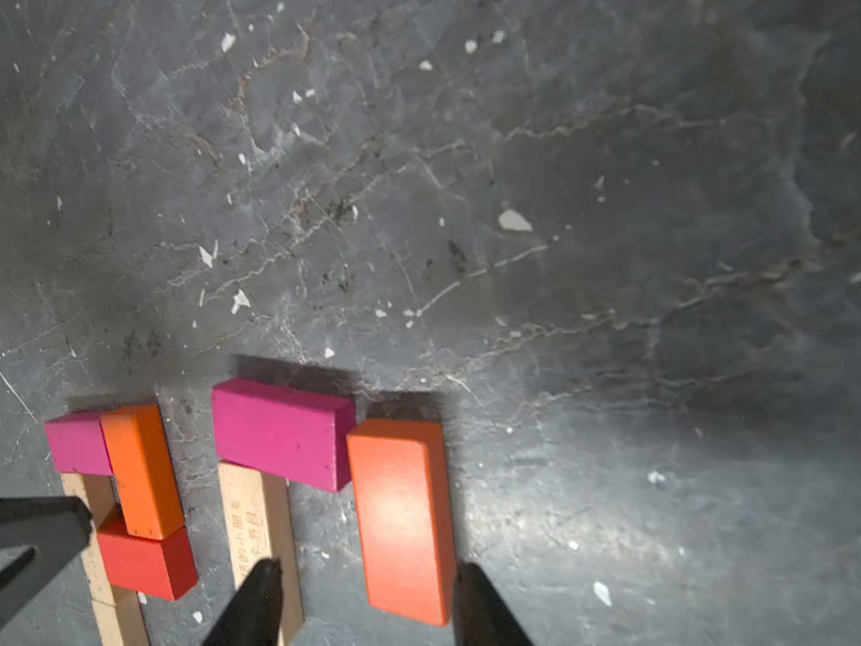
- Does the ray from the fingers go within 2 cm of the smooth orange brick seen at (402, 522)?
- No
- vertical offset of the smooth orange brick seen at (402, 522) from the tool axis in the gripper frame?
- 3.2 cm down
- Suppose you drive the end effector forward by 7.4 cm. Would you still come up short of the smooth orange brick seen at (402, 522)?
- No
